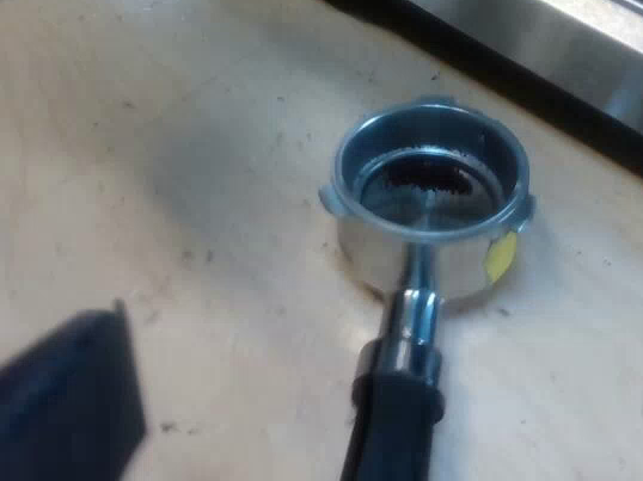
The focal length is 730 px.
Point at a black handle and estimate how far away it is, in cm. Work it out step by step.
Location: (399, 408)
Edge pixels: (355, 425), (431, 435)
Apparent size = √((431 - 355)² + (435 - 425)²) = 77 px
Physical size ≈ 1.9 cm
Depth = focal length · physical size / apparent size = 730 · 1.9 / 77 = 18.0 cm
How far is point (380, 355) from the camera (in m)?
0.20
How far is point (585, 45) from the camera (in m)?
0.25
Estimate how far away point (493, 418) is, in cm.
21.3
